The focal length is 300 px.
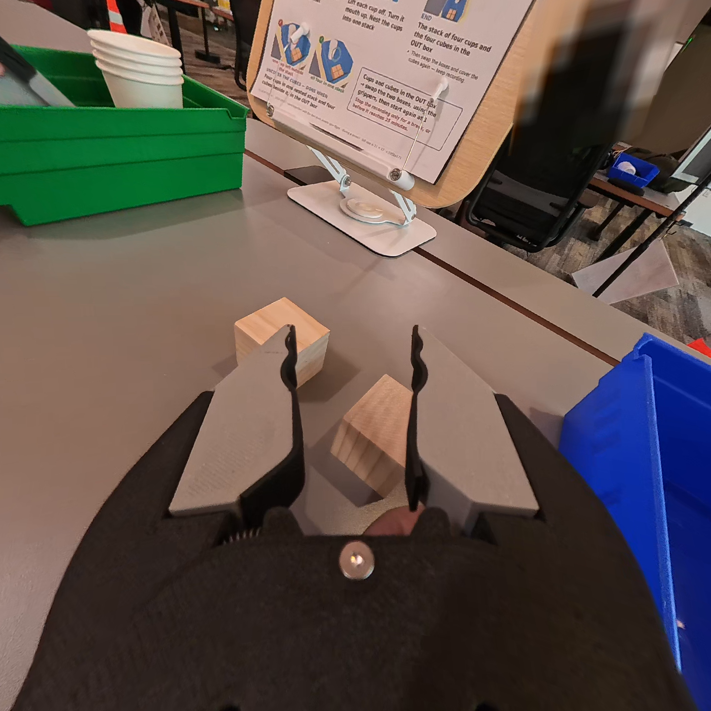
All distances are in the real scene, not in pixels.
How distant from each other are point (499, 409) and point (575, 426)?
9.18 inches

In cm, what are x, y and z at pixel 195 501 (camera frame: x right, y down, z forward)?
(-3.3, 3.0, 6.2)

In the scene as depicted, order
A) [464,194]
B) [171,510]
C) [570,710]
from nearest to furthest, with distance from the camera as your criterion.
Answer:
[570,710] → [171,510] → [464,194]

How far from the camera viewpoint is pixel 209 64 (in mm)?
4428

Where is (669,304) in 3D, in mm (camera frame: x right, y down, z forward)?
(2679, -435, 2546)

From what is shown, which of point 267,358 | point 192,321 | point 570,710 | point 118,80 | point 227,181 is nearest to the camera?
point 570,710

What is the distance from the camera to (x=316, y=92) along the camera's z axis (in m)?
0.355

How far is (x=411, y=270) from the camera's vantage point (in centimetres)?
42.1

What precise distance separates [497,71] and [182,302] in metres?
0.366

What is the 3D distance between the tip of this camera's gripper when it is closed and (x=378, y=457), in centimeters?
8.4

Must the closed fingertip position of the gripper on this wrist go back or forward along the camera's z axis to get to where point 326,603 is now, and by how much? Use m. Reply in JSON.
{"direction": "back", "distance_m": 0.108}

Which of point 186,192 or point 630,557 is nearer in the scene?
point 630,557

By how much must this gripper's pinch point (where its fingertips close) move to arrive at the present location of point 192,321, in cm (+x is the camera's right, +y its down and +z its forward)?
(-14.8, -1.6, 11.9)

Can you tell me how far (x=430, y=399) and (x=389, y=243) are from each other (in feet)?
1.321

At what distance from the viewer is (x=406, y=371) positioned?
29.2 cm

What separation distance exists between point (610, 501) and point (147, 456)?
0.717 feet

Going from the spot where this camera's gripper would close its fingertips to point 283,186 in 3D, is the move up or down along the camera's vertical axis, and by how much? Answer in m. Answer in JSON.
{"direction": "up", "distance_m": 0.275}

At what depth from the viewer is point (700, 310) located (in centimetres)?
260.7

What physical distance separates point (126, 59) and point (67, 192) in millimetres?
164

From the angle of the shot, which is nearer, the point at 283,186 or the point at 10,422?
the point at 10,422

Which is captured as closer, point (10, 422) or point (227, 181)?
point (10, 422)

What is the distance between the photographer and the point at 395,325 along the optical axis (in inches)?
13.12

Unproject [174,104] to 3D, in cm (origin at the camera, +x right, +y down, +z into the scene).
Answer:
(-22.9, -31.8, 37.8)

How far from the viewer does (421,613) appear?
0.044 meters

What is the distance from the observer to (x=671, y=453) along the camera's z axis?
0.261 meters

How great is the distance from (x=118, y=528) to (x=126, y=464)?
0.164 m

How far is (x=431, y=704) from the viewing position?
3.7cm
